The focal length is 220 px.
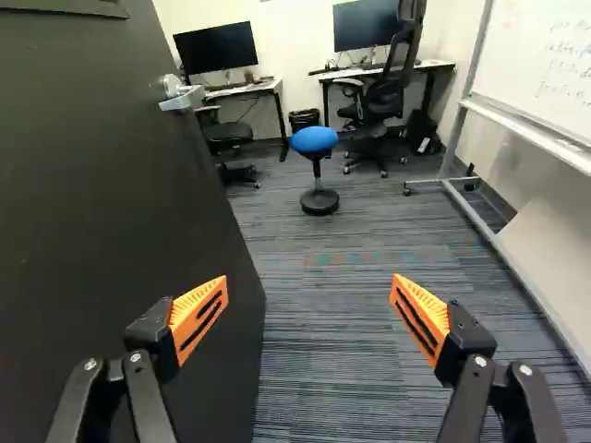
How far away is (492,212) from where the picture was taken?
1524 mm

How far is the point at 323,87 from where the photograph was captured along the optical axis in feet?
7.783

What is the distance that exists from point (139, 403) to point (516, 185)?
193.2 cm

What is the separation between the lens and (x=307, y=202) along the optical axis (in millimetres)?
1744

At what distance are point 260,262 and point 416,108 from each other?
2.618 meters

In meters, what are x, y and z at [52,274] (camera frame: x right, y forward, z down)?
(-0.253, 0.214, 0.043)

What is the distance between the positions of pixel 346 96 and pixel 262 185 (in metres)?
1.372

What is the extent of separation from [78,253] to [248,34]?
9.003 feet

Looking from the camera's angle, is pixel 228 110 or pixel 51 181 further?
pixel 228 110

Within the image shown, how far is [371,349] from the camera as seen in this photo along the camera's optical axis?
38.47 inches

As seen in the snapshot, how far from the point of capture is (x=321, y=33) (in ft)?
7.304

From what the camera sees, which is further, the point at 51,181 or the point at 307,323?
the point at 307,323

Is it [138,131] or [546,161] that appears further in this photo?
[546,161]

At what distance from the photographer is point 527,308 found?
1014mm

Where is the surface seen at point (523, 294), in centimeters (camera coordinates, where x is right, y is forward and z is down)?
(109.1, 106.5, 31.3)

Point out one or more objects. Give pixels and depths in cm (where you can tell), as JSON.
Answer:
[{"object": "whiteboard", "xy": [549, 54]}, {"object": "round blue stool", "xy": [314, 139], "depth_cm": 138.5}, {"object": "door", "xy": [102, 232], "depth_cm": 28.1}]

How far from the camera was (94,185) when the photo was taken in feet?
0.917

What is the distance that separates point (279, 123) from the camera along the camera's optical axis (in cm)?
288.9
